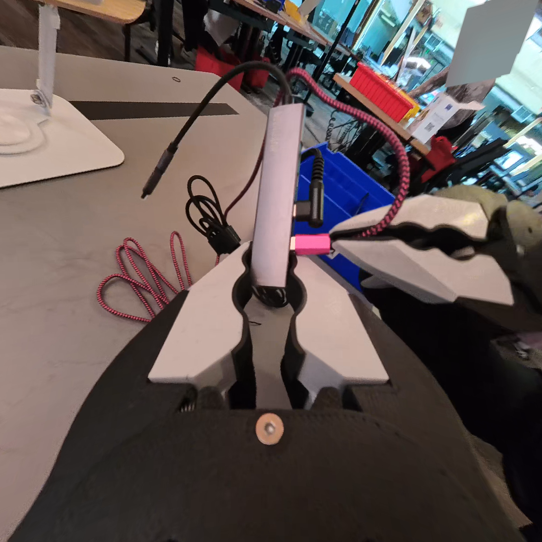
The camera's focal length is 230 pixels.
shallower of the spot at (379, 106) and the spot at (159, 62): The spot at (379, 106).
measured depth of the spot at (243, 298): 10.2 centimeters.
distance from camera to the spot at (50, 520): 4.1 centimeters.
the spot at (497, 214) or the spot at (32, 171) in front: The spot at (497, 214).
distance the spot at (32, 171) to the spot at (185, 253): 19.2 centimeters.
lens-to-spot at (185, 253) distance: 30.1 centimeters.
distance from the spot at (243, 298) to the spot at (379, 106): 178.6 centimeters.
